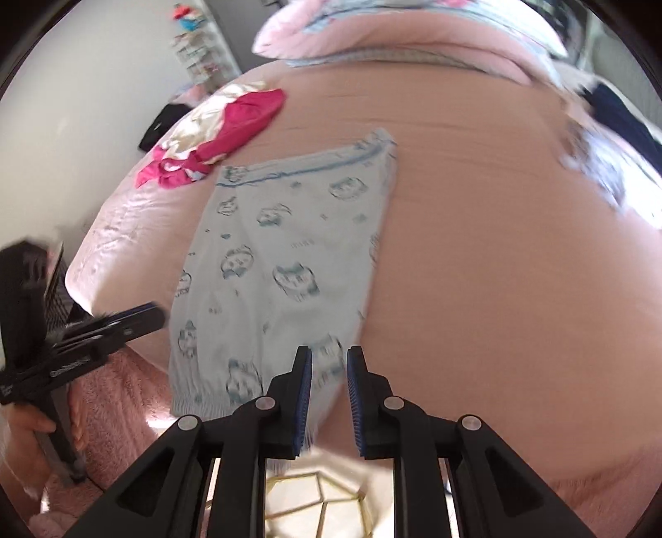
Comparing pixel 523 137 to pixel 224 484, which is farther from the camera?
pixel 523 137

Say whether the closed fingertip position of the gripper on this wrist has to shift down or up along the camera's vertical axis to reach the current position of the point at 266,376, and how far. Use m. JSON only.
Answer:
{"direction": "down", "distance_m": 0.032}

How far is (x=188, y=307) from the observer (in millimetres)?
246

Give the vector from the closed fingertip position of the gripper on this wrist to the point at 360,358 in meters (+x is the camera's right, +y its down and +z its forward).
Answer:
(0.012, -0.007, -0.025)

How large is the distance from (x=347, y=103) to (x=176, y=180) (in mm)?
369

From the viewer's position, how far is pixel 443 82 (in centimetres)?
38.7

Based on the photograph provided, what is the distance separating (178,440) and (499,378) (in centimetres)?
18.7

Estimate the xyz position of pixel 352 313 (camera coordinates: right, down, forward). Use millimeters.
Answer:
(17, 20, 198)

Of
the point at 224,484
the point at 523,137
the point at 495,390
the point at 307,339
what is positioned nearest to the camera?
the point at 224,484

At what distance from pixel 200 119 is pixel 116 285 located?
0.51 metres

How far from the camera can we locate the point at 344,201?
0.26 meters

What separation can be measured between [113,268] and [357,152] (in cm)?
47.1

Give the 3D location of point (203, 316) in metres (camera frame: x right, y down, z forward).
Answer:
(-0.127, 0.028, 0.235)

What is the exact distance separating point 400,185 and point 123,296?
42.0 centimetres

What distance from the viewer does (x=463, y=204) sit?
222 mm

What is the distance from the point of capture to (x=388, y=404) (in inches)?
2.97

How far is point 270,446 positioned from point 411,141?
1.179 ft

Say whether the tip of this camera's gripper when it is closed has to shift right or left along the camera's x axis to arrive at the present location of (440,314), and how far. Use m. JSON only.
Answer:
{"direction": "right", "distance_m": 0.082}

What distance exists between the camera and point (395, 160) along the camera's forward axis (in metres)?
0.28

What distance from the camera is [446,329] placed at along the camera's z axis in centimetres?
17.2

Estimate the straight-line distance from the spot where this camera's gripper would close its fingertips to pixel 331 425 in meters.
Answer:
0.07

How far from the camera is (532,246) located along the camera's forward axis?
0.18m

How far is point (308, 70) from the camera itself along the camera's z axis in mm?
637

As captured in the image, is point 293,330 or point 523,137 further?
point 523,137

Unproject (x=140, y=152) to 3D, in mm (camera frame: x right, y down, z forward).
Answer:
(-1600, -1143, 1479)

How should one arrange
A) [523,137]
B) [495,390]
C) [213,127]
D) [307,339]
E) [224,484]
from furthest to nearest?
[213,127] > [523,137] > [307,339] > [495,390] > [224,484]

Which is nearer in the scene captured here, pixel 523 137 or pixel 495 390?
pixel 495 390
